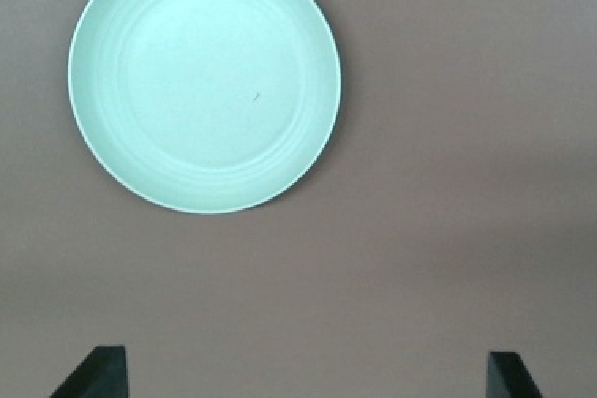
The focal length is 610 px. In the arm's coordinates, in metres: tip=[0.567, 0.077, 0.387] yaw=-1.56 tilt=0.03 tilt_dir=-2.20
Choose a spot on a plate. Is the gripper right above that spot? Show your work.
Plate: pixel (207, 78)
Spot straight below the gripper: (328, 150)
Gap right in the picture ≈ -0.103 m
Gap up in the picture ≈ 0.066 m
Picture right, in the arm's axes = (cos(yaw), sin(yaw)) = (cos(-1.56), sin(-1.56)) = (0.011, -1.000)
Picture up, in the arm's axes = (-sin(yaw), cos(yaw)) = (1.000, 0.011)
Move = gap right × picture right + gap up × picture up = -0.103 × (0.011, -1.000) + 0.066 × (1.000, 0.011) = (0.065, 0.104) m
New position = tip + move = (0.567, 0.077) + (0.065, 0.104) = (0.632, 0.181) m
Distance to move = √(0.065² + 0.104²) = 0.123 m
Lined up (within 0.02 m)? 0.123 ≥ 0.02, so no
